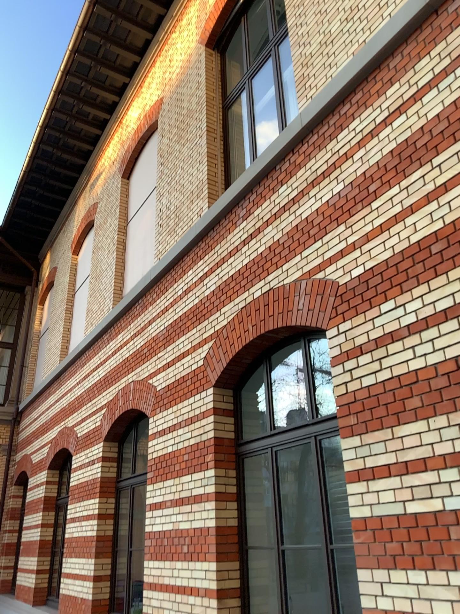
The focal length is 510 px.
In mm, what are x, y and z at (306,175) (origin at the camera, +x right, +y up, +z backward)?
(667, 1077, -4363)

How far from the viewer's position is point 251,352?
15.6ft

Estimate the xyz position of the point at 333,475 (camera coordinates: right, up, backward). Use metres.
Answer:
(0.78, -1.30, -3.79)

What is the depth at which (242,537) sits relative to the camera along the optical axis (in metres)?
4.62

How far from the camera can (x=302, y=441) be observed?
4.13 metres

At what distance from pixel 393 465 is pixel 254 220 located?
2.71m

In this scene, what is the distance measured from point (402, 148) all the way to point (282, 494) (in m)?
2.83

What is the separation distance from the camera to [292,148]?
4613 mm

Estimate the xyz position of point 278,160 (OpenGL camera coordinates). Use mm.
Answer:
(461, 1317, -4789)

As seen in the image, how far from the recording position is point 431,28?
3.42m

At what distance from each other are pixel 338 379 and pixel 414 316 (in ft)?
2.55

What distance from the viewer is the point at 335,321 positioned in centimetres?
374

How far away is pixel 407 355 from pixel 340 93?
2326 millimetres

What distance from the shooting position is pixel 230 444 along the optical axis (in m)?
4.91

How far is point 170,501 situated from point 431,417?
297cm

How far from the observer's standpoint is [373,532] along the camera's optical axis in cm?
304

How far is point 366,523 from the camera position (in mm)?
3105

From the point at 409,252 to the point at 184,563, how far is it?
342 centimetres

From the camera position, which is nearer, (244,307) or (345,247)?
(345,247)

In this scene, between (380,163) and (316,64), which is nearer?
(380,163)

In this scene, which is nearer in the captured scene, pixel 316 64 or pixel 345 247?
pixel 345 247
